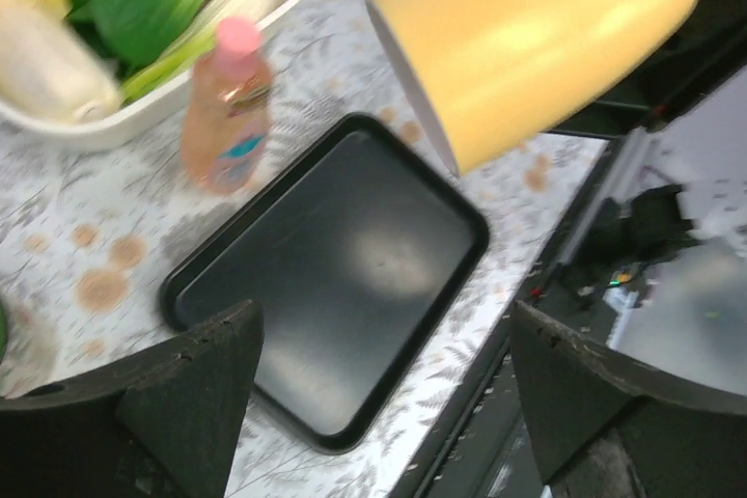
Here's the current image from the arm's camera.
Prompt: Pushing the yellow mug in a straight line until it touches the orange bottle seen at (226, 125): which way does the yellow mug travel in the camera's view, left or right?
Response: Left

Prompt: To push the yellow mug away from the orange bottle seen at (226, 125), which side of the yellow mug does my hand go on, left or right, from the camera's view?
Response: Left

Prompt: Would the orange bottle seen at (226, 125) lead if the yellow mug and the orange bottle seen at (226, 125) got reeled in toward the camera together?
Response: No

Prompt: Relative to the orange bottle seen at (226, 125), does the yellow mug belong to the background or the foreground of the shot?
Response: The foreground

